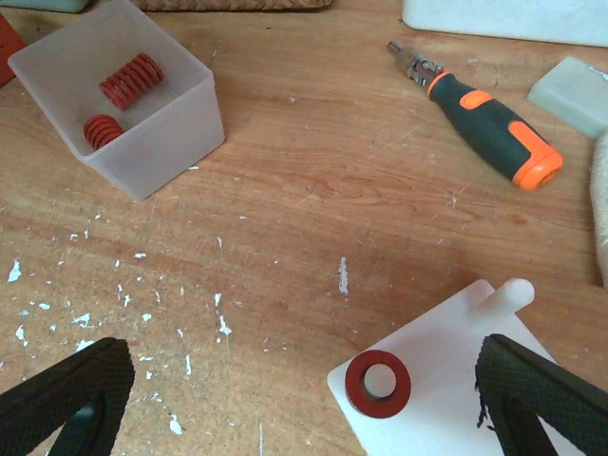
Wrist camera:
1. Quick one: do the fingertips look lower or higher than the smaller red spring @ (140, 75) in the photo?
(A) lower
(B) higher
(A) lower
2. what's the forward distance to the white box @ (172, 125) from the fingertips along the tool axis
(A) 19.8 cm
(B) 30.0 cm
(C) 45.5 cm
(A) 19.8 cm
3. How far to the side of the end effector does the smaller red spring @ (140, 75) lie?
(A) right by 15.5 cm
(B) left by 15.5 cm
(B) left by 15.5 cm
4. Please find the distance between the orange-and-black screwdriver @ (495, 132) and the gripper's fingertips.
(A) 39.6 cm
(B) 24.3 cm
(B) 24.3 cm
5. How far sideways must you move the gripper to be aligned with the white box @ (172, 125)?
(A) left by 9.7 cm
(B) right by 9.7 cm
(A) left by 9.7 cm
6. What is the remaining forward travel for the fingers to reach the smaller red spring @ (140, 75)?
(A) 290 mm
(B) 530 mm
(A) 290 mm
